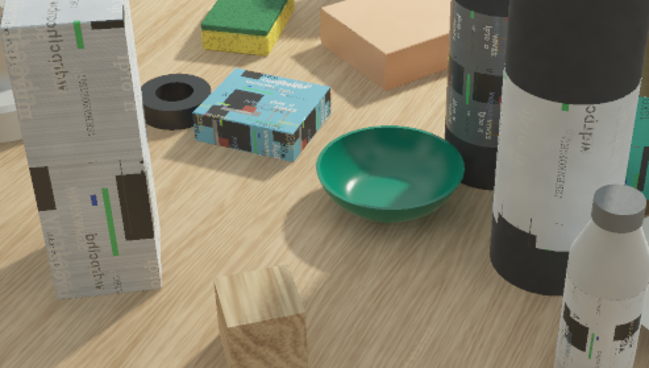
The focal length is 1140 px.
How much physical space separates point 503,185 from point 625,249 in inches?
5.31

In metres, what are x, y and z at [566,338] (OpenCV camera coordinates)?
(0.149, 0.095, 0.694)

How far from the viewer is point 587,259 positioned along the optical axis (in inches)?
25.79

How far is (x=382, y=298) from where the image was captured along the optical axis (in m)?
0.79

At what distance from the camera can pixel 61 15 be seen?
2.256 ft

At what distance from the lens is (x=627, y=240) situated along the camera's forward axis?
0.65 m

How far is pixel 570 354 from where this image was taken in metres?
0.70

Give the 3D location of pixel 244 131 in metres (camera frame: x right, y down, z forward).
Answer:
(-0.064, -0.042, 0.927)

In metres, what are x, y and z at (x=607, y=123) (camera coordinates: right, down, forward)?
(0.177, -0.038, 0.706)

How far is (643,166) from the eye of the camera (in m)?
0.83

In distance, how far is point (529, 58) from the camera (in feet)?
2.28

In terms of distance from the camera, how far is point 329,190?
83.8 centimetres

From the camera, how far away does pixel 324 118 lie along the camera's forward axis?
3.182 feet
